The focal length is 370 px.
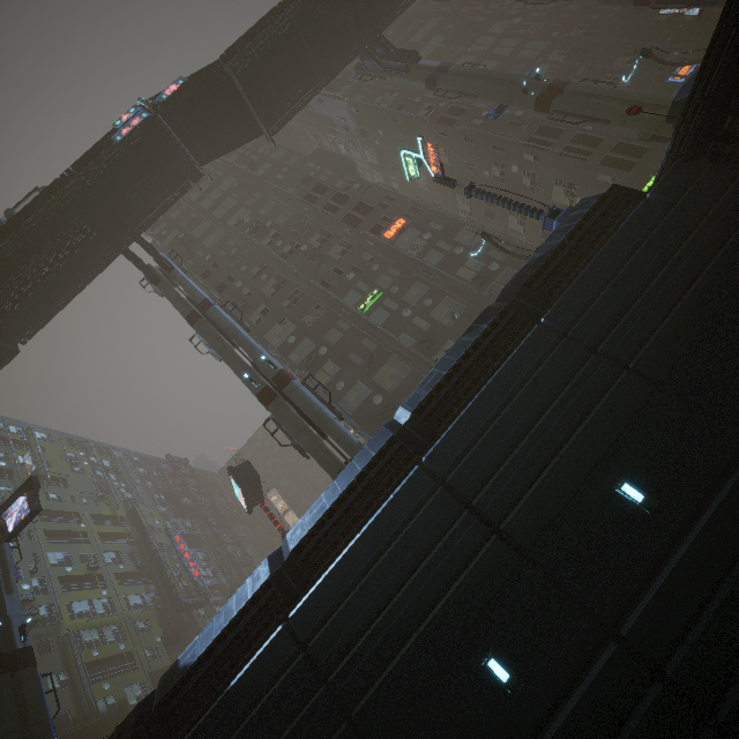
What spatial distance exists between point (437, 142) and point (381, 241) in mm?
13755

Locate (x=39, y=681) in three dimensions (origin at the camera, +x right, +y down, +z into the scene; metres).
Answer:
(-15.74, 14.91, 17.64)

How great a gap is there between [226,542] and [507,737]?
59.3 metres

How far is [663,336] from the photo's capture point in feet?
35.0

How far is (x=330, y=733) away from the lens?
9.30 metres

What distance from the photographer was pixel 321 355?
26641 mm

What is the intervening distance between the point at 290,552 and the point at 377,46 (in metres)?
36.8

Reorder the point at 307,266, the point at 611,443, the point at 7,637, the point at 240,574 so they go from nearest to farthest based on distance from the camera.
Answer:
the point at 611,443
the point at 7,637
the point at 307,266
the point at 240,574

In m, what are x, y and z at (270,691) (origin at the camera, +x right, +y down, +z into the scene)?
(-2.70, 8.78, 10.09)

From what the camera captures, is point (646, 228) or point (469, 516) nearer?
point (469, 516)

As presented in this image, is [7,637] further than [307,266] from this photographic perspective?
No

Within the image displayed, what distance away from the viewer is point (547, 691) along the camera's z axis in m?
8.48

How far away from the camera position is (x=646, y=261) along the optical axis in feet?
38.6

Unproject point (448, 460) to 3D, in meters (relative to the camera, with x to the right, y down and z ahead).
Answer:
(2.38, 2.73, 11.12)

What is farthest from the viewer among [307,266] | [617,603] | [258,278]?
[258,278]

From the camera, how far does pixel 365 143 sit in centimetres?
4300

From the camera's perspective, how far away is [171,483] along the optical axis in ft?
211

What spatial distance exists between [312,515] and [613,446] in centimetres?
940

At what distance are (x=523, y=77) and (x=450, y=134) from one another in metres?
9.49

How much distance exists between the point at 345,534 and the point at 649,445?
8997mm

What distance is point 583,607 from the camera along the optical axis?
9055 mm

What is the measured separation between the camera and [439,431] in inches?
473

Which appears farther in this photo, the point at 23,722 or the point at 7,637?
the point at 7,637
